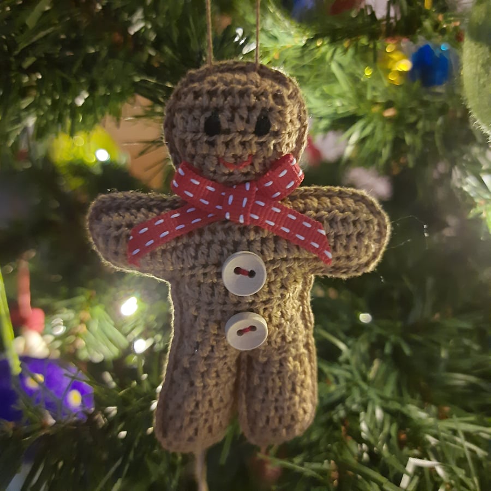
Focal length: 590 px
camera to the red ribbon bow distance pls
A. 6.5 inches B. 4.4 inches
A
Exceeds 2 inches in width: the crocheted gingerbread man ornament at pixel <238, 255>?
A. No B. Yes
B
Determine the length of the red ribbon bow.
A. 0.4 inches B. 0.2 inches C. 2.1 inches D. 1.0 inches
C
